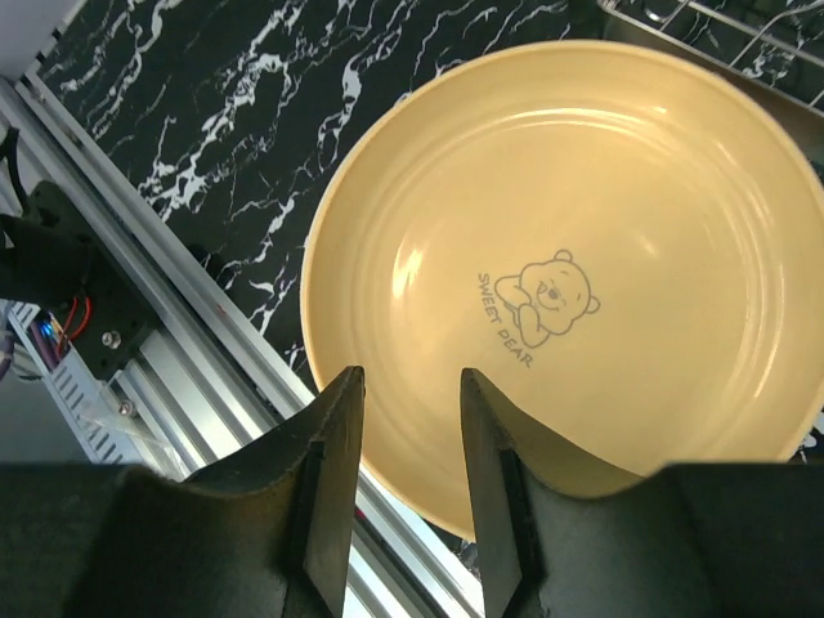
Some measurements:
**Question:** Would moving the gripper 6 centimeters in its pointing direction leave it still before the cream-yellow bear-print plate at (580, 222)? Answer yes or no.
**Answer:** yes

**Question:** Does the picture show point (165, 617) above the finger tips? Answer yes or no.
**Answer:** no

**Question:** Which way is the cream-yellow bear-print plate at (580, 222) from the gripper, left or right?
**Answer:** right

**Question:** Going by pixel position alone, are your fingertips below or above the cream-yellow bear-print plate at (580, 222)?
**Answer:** below

